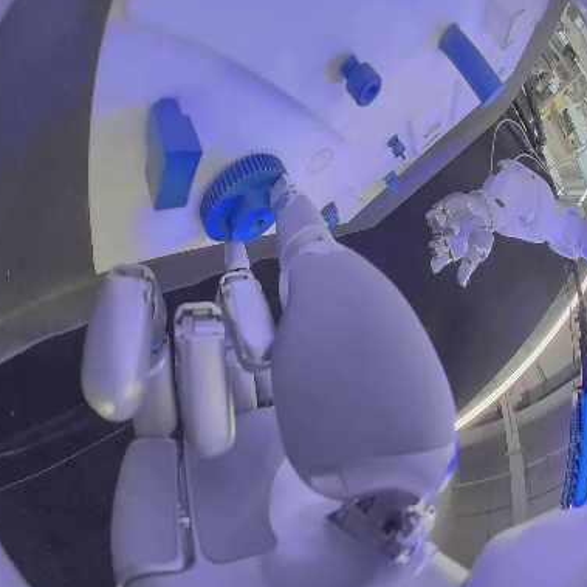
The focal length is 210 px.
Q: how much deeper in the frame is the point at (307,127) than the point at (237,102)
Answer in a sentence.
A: The camera's distance to the point at (307,127) is greater than its distance to the point at (237,102) by 3.8 cm.
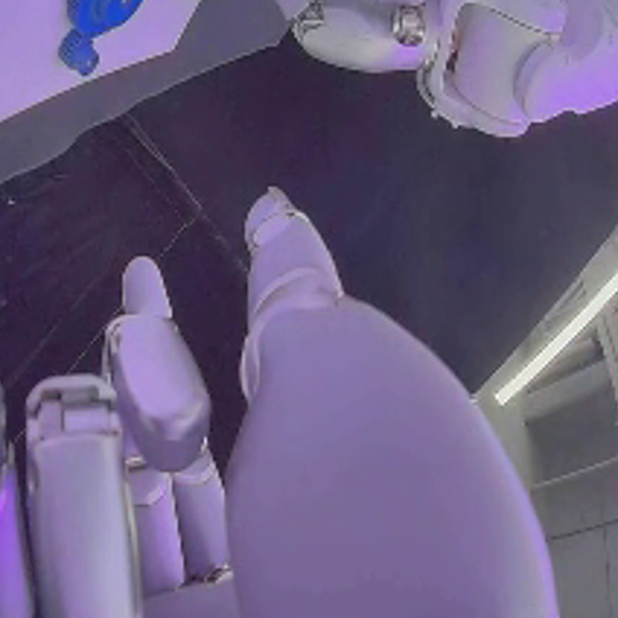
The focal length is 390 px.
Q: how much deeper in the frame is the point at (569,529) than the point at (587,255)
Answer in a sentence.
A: The camera's distance to the point at (569,529) is greater than its distance to the point at (587,255) by 128.7 cm.
